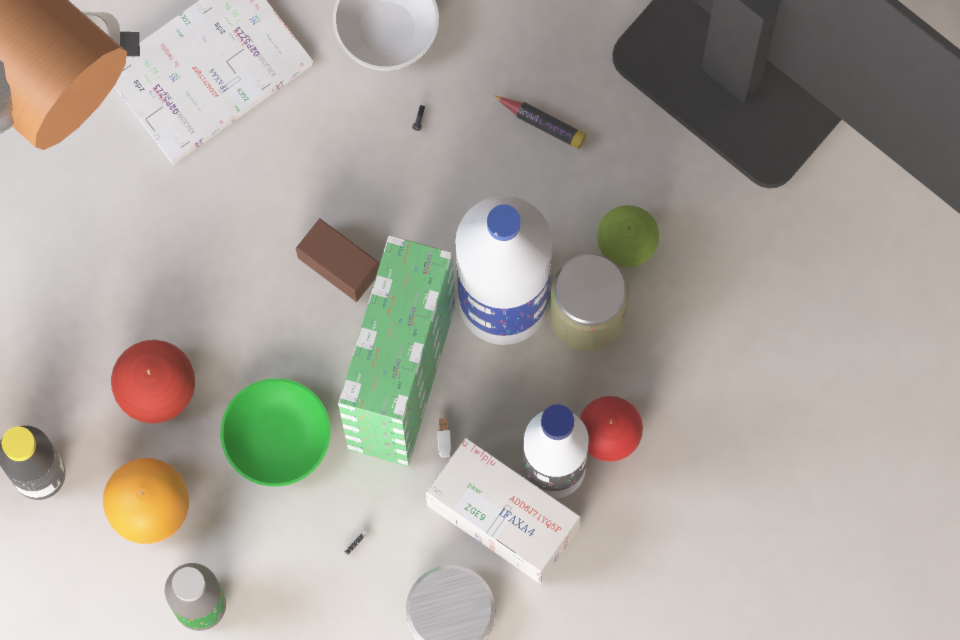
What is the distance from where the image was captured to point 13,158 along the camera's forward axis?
359.6 centimetres

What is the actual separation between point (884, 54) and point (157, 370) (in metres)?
0.756

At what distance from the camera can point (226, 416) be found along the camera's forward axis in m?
3.511

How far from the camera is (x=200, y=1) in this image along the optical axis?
11.865ft

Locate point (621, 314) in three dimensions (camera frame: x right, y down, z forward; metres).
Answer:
(0.134, -0.005, 3.459)

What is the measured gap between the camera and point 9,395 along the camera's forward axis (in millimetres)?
3542

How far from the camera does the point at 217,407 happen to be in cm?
353.8

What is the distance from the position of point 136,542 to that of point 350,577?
207 mm

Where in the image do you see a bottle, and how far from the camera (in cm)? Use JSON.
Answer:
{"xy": [555, 451], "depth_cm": 335.0}

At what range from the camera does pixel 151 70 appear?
3.601m

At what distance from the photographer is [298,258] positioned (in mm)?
3568

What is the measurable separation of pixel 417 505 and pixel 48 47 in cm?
78.5

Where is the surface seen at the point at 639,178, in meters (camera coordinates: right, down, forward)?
(0.157, -0.139, 3.587)

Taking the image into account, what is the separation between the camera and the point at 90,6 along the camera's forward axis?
363.1 cm

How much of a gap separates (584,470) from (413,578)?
0.195m

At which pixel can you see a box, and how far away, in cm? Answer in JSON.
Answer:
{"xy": [398, 350], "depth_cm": 332.2}
